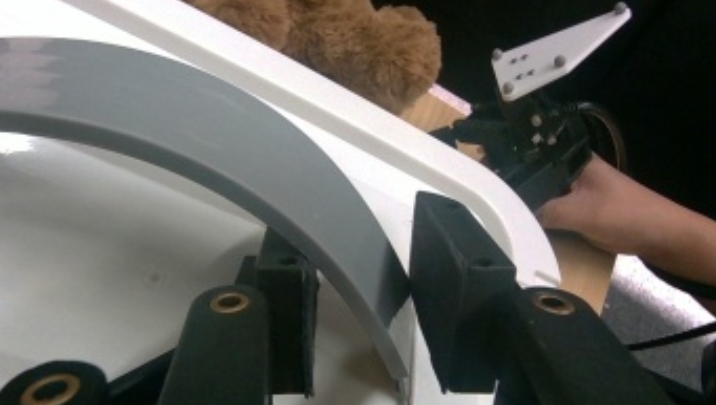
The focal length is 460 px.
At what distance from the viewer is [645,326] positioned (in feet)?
3.996

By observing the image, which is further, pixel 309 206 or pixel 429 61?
pixel 429 61

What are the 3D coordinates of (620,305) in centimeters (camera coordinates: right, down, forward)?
(68.8, 27.2, 124.1)

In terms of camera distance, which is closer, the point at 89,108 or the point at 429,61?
the point at 89,108

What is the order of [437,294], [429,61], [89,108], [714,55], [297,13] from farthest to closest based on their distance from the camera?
[714,55], [297,13], [429,61], [437,294], [89,108]

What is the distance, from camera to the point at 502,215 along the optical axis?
190 millimetres

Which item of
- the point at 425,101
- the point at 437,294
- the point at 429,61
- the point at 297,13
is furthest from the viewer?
the point at 425,101

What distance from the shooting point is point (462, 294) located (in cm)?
8.1

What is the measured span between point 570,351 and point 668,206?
351 millimetres

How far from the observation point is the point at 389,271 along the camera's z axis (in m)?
0.106

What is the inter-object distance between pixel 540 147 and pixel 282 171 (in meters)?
0.280

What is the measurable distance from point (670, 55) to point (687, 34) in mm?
44

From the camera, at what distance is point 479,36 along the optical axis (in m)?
0.976

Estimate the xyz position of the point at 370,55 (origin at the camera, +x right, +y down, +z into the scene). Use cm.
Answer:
(0.8, -9.9, 31.2)

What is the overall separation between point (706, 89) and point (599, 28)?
801 mm

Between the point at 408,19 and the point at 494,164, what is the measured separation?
4.87 inches

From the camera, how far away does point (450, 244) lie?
8.7 centimetres

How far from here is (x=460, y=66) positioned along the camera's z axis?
1.025 m

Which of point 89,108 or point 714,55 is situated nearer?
point 89,108

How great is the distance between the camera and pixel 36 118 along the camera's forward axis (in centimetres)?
6.4

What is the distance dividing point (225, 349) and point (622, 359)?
5.5cm

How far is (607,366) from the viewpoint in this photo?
6.3 cm

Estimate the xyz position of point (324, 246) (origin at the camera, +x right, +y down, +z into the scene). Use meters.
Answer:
(-0.006, 0.008, 0.082)
